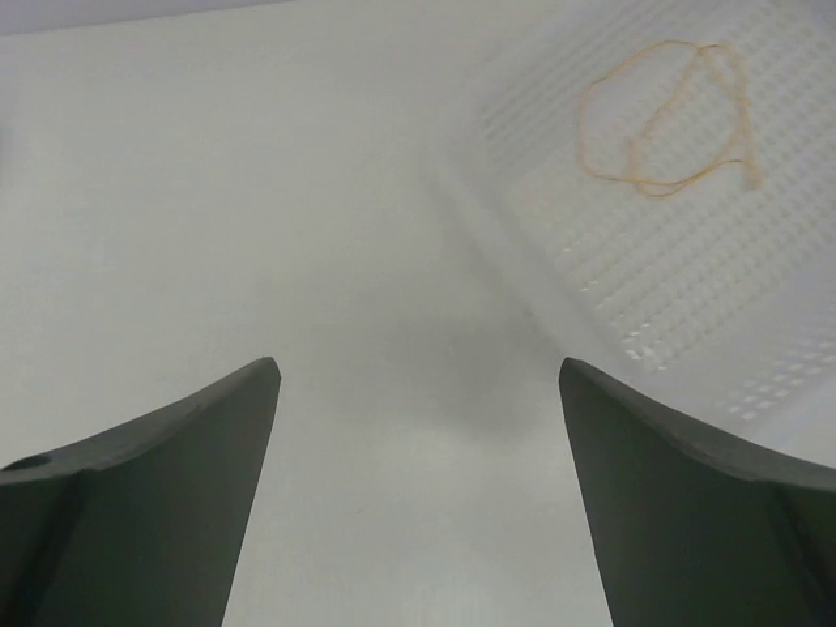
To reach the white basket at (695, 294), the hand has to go right.
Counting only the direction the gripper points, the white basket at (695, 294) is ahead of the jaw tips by 0.17 meters.
